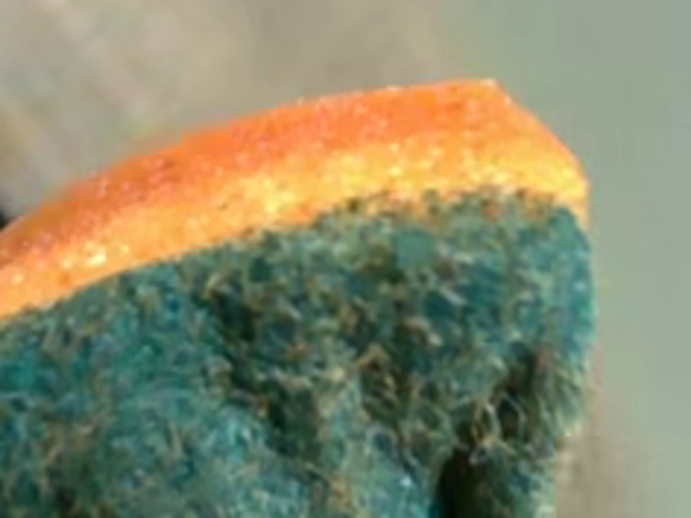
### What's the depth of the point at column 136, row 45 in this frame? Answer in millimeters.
341 mm

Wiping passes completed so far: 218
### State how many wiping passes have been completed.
218 wiping passes

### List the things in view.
The only clear thing in view is a sponge-like object with an orange layer and a blue-green layer.

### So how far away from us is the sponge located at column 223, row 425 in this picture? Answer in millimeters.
67 mm

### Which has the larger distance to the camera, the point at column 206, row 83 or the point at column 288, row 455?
The point at column 206, row 83

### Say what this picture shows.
The picture is a blurry close-up of what looks like a sponge, with an orange layer on top of a rough, fibrous blue-green layer.

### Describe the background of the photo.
The background is a blurry mix of plain grey-green and brownish-grey areas.

